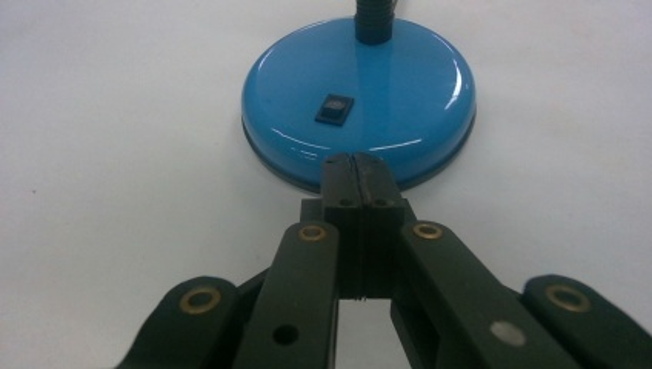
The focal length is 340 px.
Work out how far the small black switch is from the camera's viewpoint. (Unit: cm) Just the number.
17.8
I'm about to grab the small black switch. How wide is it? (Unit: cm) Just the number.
1.4
